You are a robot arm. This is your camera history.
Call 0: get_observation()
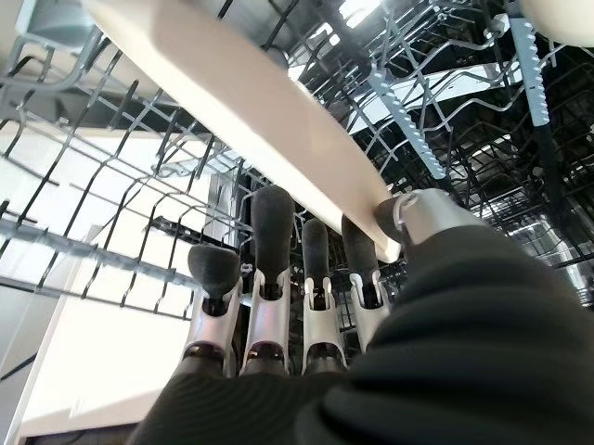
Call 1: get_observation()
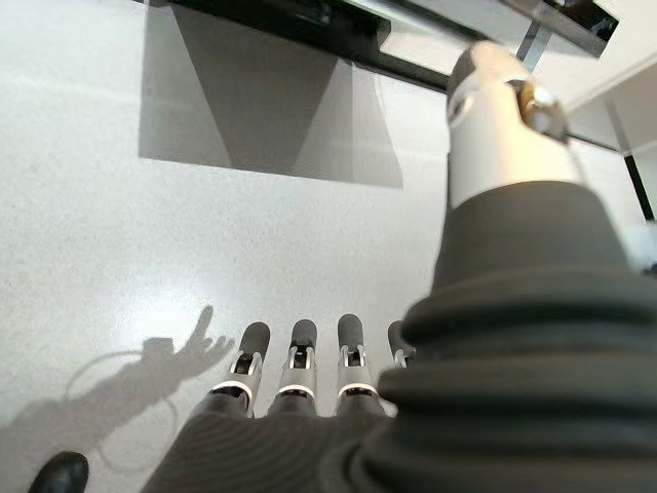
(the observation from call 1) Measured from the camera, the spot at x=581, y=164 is 129.9 cm away.
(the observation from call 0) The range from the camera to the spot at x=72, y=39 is 19.3 cm.
